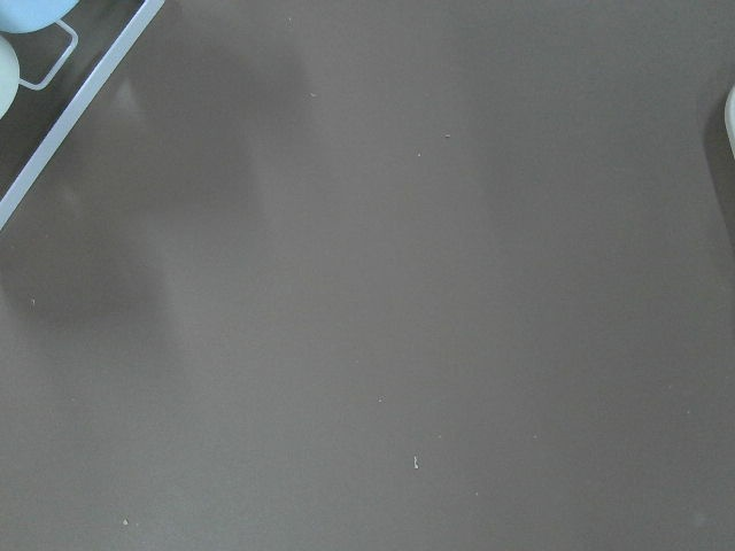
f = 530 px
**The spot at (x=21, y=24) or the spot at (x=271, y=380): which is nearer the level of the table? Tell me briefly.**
It's the spot at (x=271, y=380).

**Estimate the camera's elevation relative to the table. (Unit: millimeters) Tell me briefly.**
The camera is at 338 millimetres.

